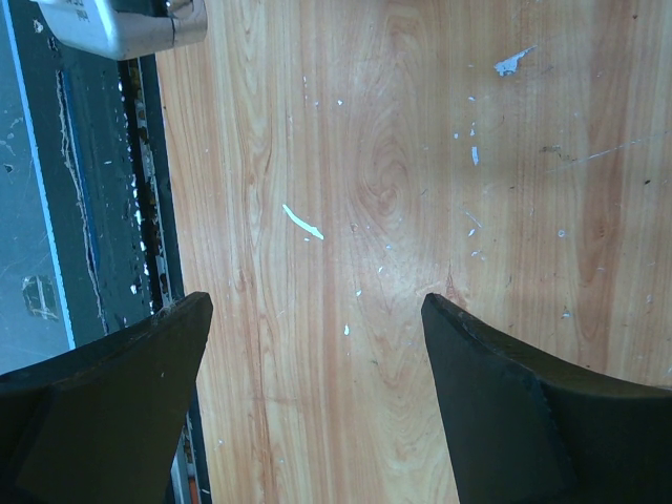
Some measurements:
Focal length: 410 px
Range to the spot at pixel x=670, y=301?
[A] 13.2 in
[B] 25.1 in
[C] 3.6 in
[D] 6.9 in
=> D
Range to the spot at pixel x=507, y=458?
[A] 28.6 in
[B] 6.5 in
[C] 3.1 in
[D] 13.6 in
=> C
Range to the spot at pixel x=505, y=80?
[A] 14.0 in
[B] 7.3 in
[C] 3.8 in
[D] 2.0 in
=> B
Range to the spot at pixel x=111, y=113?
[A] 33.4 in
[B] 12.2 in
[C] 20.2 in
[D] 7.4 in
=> B
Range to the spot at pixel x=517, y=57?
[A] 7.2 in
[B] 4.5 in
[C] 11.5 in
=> A
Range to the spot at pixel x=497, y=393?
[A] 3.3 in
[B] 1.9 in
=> A
